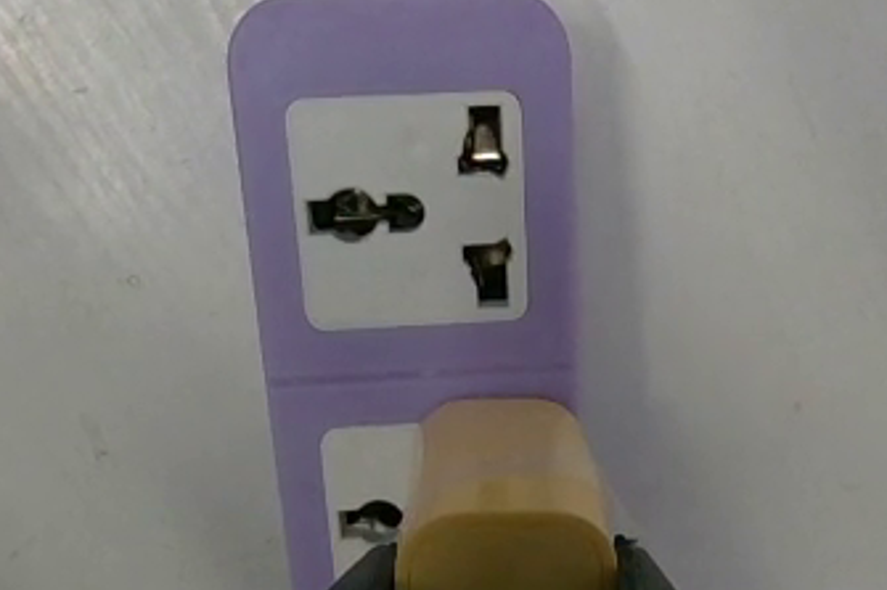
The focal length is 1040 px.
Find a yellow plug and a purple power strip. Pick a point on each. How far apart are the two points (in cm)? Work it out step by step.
Yellow plug: pixel (504, 543), depth ≈ 12.4 cm
Purple power strip: pixel (379, 41), depth ≈ 14.3 cm
Offset in the image plane ≈ 7.0 cm
Depth offset = 14.3 - 12.4 = 1.9 cm
Total distance = √(offset in the image plane² + depth offset²) = √(7.0² + 1.9²) = 7.3 cm
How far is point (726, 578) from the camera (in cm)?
21.3
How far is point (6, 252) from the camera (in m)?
0.178
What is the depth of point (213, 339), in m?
0.186
